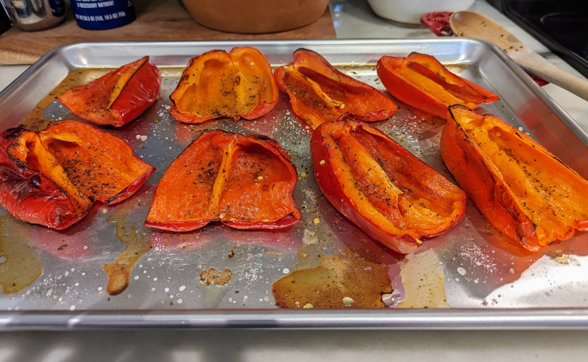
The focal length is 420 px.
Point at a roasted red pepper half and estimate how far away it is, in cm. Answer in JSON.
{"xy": [227, 185], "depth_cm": 28.1}
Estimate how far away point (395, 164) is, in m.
0.299
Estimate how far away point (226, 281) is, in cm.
24.2
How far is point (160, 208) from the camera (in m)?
0.263
